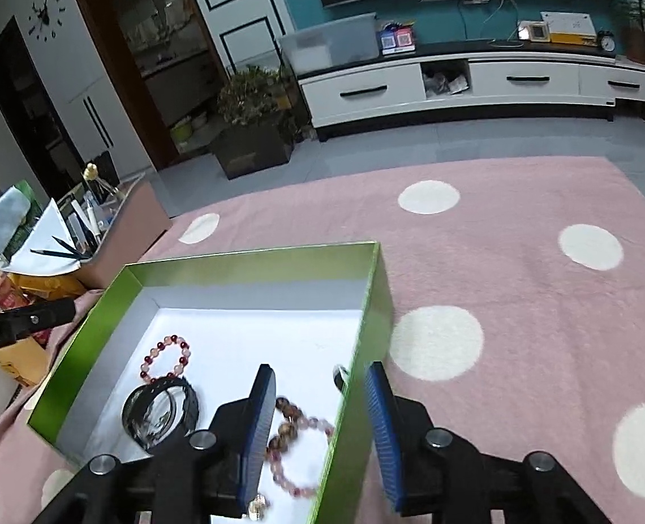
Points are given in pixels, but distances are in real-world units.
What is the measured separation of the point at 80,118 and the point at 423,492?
3.24 m

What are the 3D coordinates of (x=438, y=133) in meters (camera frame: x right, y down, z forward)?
(0.558, -0.631, 1.549)

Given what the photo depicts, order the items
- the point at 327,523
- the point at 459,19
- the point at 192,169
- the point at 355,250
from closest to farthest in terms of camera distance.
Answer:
the point at 327,523, the point at 355,250, the point at 459,19, the point at 192,169

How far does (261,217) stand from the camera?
0.47 meters

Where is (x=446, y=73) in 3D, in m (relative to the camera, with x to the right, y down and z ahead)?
(0.623, -0.966, 1.509)

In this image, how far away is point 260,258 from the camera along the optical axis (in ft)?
0.91

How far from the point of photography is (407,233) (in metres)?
0.35

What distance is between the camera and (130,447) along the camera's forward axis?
9.55 inches

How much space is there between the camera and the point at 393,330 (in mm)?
269

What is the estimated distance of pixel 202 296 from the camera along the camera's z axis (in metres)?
0.34

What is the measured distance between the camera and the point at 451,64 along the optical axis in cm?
146.6

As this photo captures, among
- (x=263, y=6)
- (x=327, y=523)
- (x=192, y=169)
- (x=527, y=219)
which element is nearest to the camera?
(x=327, y=523)

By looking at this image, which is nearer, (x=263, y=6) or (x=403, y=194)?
(x=403, y=194)

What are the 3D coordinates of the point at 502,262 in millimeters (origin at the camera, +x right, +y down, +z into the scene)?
(163, -1, 285)

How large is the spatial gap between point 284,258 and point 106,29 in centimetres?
279.0

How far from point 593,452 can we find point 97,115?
10.291 ft

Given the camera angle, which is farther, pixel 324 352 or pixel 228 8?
pixel 228 8

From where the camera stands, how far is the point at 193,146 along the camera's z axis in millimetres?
2712

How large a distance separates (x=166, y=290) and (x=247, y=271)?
0.391 ft

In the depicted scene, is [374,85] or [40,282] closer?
[40,282]

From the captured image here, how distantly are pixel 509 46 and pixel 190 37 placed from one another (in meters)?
3.38

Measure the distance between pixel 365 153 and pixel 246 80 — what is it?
2.605ft

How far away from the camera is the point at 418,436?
3.12 inches
